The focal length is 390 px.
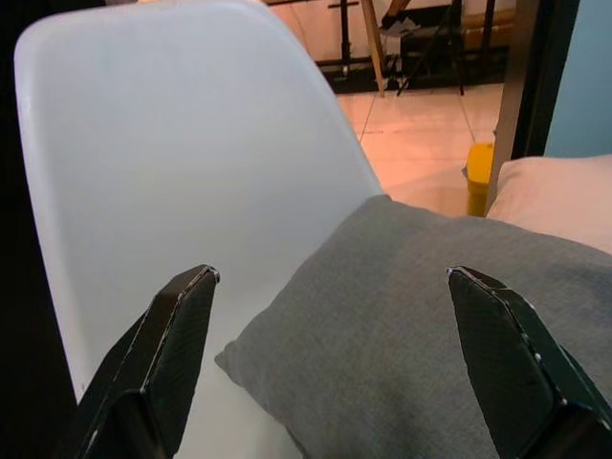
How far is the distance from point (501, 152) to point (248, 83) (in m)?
0.54

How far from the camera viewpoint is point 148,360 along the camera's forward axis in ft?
0.23

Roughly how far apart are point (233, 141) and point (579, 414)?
0.36 meters

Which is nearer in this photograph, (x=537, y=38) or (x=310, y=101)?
(x=310, y=101)

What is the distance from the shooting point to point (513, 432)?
0.259 feet

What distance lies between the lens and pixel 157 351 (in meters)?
0.07

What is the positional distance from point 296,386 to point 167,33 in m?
0.33

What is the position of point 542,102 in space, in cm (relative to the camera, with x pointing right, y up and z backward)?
(34.1, 18.7, -57.2)

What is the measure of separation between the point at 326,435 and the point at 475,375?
0.589 feet

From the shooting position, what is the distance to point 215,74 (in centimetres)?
38.1

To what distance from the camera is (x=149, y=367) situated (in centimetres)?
7.1

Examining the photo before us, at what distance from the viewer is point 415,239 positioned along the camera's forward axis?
0.32m

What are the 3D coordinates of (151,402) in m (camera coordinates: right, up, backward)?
(-0.028, -0.030, -0.069)

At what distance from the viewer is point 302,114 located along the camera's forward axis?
0.41 meters

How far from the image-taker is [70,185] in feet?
1.03

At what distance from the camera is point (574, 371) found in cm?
7.1

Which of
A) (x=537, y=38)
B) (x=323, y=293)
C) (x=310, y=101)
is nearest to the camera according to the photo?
(x=323, y=293)

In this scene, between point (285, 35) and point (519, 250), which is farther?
point (285, 35)

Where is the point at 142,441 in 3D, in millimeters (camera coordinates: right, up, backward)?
(-31, -39, -71)

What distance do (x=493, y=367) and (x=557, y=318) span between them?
173 mm

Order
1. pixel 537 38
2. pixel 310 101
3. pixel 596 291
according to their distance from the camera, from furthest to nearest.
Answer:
pixel 537 38
pixel 310 101
pixel 596 291
